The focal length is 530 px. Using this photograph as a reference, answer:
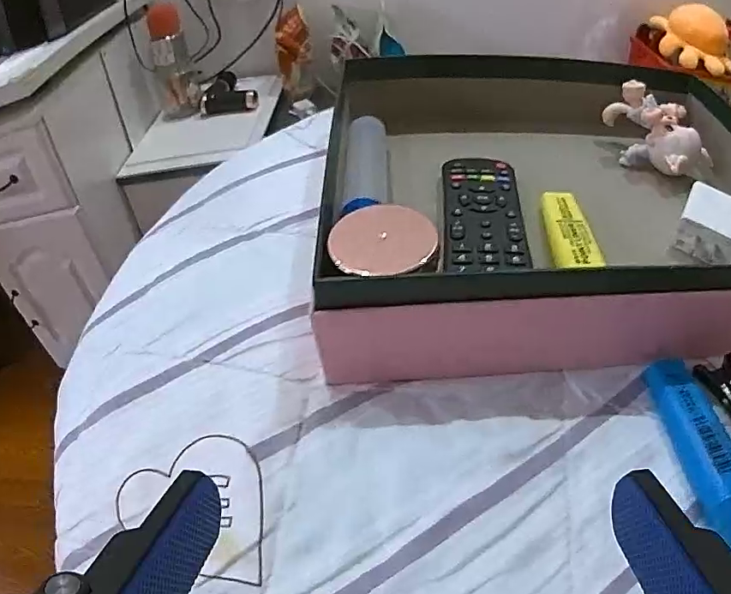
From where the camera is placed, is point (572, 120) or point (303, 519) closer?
point (303, 519)

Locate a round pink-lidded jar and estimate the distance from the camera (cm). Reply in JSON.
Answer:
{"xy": [382, 243], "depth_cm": 20.5}

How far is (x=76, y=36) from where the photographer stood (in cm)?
75.2

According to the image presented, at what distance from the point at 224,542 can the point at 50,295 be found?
986mm

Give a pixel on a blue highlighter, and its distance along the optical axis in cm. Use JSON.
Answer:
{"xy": [708, 452], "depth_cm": 17.0}

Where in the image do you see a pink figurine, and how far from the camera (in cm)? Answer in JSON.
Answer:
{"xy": [665, 143], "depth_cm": 29.9}

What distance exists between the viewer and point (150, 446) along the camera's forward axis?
0.675 ft

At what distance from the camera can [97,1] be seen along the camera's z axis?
0.850 metres

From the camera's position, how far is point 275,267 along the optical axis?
280 mm

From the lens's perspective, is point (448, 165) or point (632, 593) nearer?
point (632, 593)

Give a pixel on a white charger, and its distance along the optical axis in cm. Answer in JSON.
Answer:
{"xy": [712, 220], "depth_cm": 25.0}

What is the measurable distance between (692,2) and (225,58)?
1.130 metres

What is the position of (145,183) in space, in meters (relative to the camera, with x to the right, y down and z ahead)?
(-0.432, -0.223, 0.955)

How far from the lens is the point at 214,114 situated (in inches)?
41.30

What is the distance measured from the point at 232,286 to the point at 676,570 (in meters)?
0.240

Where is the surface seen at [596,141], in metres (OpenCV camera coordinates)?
(0.169, -0.119, 0.355)

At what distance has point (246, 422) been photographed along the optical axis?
212 mm

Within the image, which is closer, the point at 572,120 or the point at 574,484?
the point at 574,484

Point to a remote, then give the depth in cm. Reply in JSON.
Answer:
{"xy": [483, 216], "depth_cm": 27.2}

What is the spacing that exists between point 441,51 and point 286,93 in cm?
36.7

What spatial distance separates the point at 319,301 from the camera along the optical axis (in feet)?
0.638

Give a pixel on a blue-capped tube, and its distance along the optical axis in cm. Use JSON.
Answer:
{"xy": [369, 165], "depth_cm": 30.3}

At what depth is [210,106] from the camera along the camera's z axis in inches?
40.76
